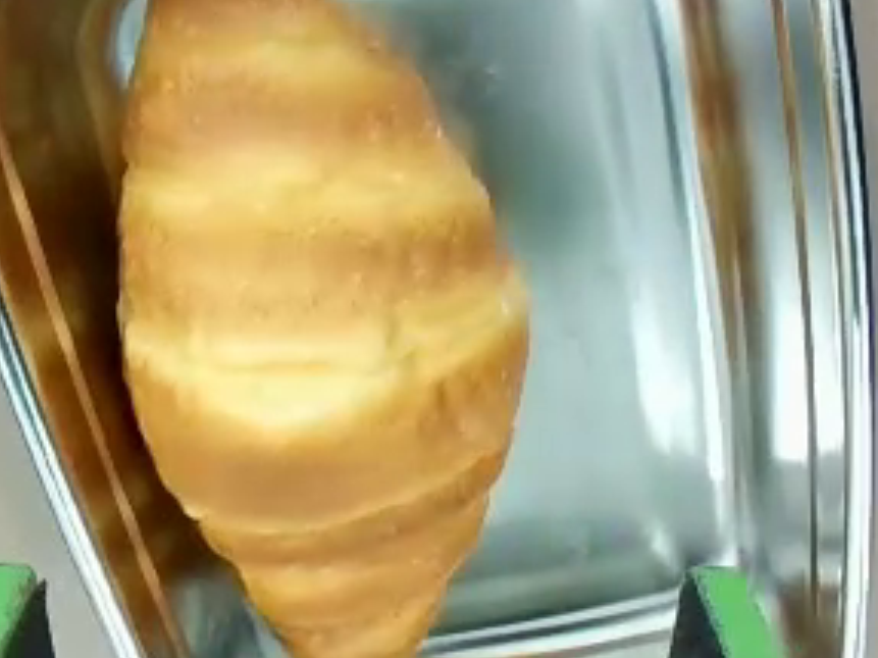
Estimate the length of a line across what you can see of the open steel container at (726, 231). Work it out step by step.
Actual size: about 13.0 cm
Edge pixels: (16, 410), (866, 260)
Size in the image = sqrt((866 - 16)^2 + (410 - 260)^2) = 863 px
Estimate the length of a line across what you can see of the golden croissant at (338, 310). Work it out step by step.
Actual size: about 6.7 cm
Edge pixels: (117, 310), (527, 310)
Size in the image = 527 - 117 = 410 px
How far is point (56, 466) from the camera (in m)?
0.168
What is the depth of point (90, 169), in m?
0.187
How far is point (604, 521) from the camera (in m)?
0.232
